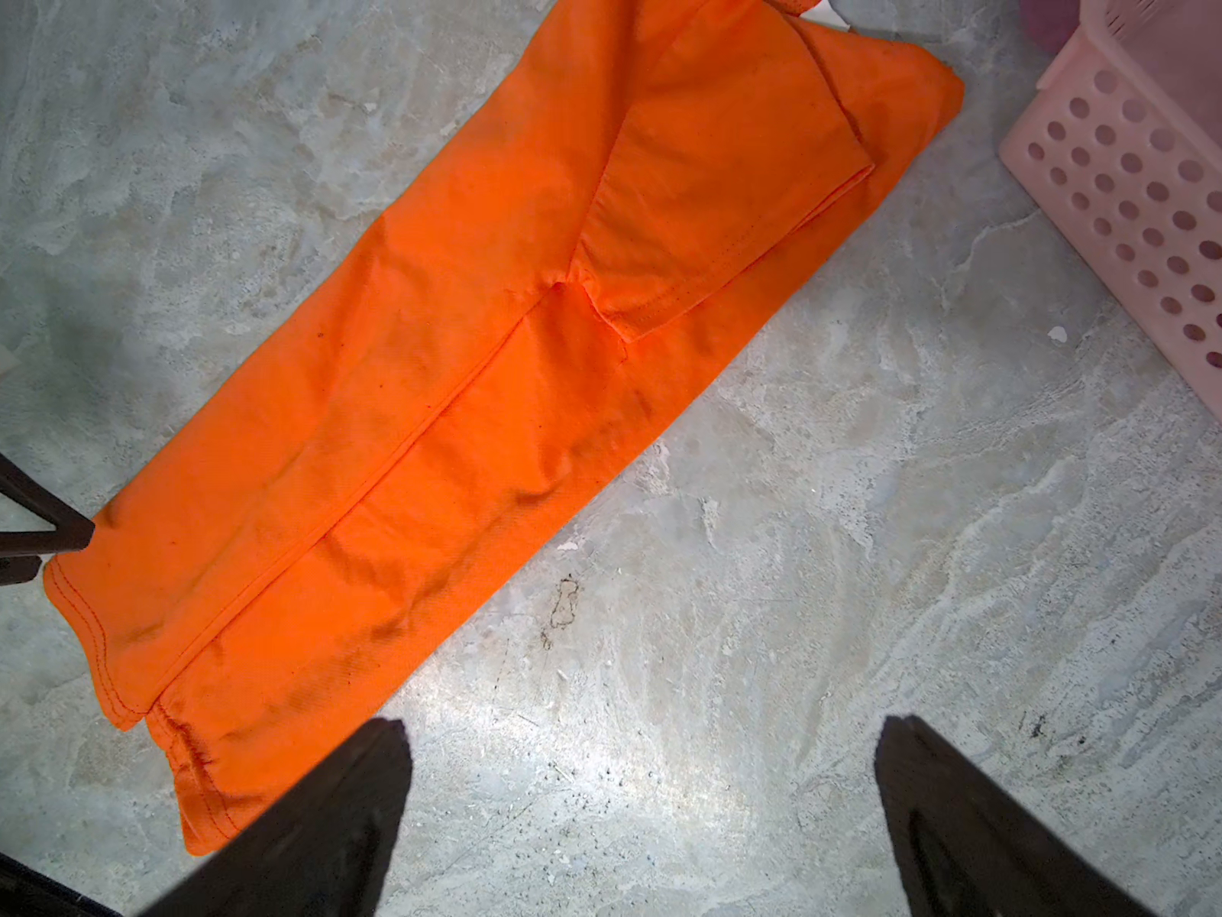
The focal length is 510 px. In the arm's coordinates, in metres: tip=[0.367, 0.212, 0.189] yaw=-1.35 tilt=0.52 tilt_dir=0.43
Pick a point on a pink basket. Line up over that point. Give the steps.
Pink basket: at (1158, 238)
Going straight down, the gripper lands at: (675, 570)
Error right in the picture ≈ 0.201 m
Error up in the picture ≈ 0.139 m
Picture right, in the arm's axes = (cos(yaw), sin(yaw)) = (cos(-1.35), sin(-1.35)) = (0.219, -0.976)
Picture up, in the arm's axes = (-sin(yaw), cos(yaw)) = (0.976, 0.219)
Move = error right * picture right + error up * picture up = 0.201 * (0.219, -0.976) + 0.139 * (0.976, 0.219) = (0.180, -0.166) m
Target = tip + move = (0.367, 0.212) + (0.180, -0.166) = (0.547, 0.046) m
Distance to move = sqrt(0.180^2 + (-0.166)^2) = 0.245 m
Lined up already (within 0.02 m)? 0.245 >= 0.02, so no
